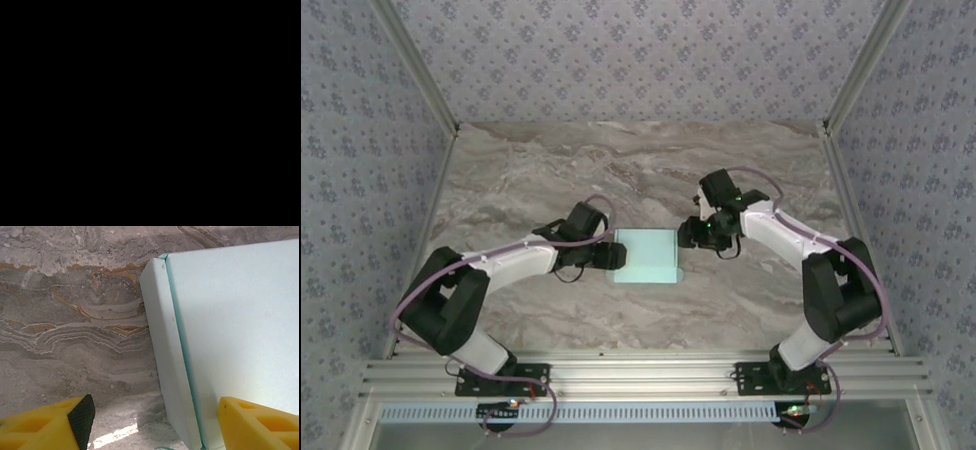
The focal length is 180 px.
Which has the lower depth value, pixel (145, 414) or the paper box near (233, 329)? paper box near (233, 329)
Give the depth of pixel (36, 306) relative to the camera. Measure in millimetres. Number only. 108
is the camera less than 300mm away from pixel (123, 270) yes
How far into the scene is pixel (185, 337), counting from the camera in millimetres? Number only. 89
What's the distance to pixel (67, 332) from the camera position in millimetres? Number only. 113
